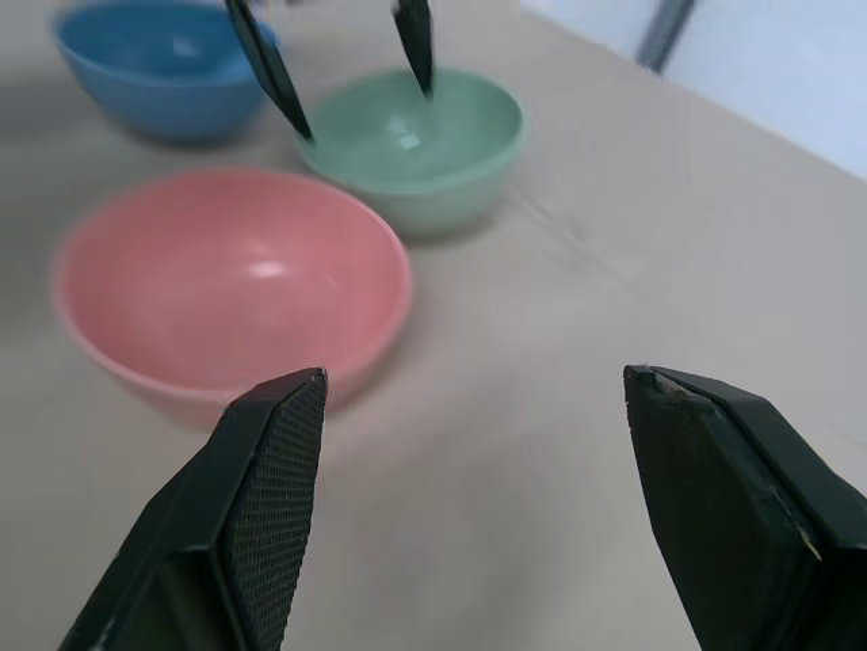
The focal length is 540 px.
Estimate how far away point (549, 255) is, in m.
0.354
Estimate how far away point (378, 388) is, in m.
0.255
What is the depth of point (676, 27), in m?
0.786
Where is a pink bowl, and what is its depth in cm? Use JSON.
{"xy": [232, 285], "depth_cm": 27.6}
